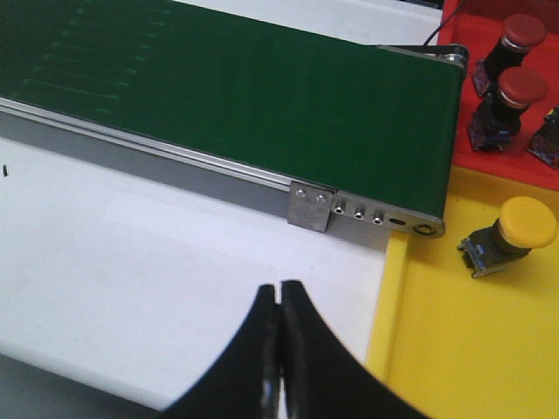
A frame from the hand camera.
If you stood where the camera is, facing the same way, which way, left or right, would you turn your head to look straight at the yellow button at x=528, y=223?
Answer:
right
To centre the yellow button at x=528, y=223, which direction would be counterproductive to pan, left or right?
Answer:
left
Pushing it toward the image centre, which direction does the yellow tray at x=465, y=346 go: left or right?
Answer:
left
